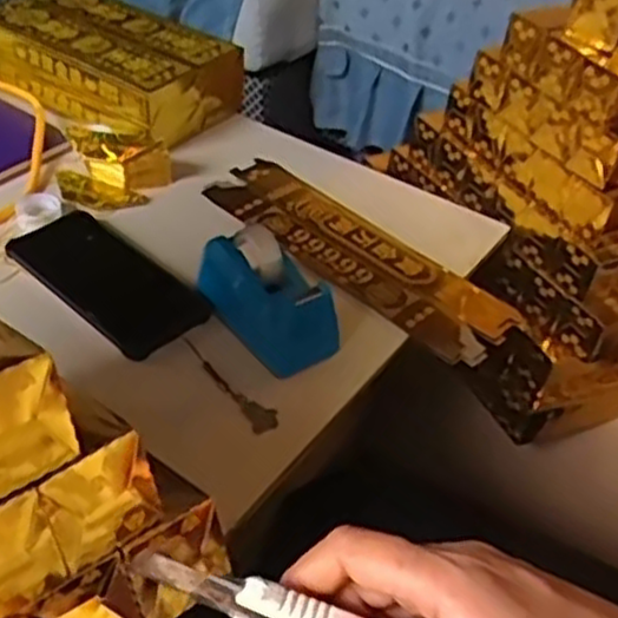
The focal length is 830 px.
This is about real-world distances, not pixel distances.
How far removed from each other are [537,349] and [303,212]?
0.756ft

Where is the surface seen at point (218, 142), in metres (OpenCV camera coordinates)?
(-0.089, -0.165, 0.817)

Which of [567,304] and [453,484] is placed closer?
[567,304]

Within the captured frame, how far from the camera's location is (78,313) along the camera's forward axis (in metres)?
0.593

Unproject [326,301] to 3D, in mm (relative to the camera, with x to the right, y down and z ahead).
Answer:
(11, -5, 568)

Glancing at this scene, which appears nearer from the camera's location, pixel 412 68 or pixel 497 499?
pixel 497 499

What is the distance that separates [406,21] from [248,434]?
1.067 m

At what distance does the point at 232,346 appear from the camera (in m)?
0.587

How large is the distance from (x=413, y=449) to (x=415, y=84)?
774 millimetres

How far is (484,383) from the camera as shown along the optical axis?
30.52 inches

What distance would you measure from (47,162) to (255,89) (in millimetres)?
804

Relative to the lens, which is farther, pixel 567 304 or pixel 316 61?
pixel 316 61

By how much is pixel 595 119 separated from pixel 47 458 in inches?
20.28

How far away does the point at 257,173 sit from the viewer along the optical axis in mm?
763

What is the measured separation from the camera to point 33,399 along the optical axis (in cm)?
28.0

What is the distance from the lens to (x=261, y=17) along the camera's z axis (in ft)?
4.569

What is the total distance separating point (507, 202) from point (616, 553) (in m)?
0.369

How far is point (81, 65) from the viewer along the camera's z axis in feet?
2.528

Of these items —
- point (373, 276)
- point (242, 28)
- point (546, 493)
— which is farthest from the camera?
point (242, 28)

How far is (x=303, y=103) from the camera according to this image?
1.593 m

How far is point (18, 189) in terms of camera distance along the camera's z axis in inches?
27.90

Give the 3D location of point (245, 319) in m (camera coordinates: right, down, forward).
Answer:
(-0.045, 0.007, 0.585)

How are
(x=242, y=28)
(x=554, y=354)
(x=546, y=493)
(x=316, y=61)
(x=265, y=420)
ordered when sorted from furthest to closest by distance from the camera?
(x=316, y=61)
(x=242, y=28)
(x=546, y=493)
(x=554, y=354)
(x=265, y=420)
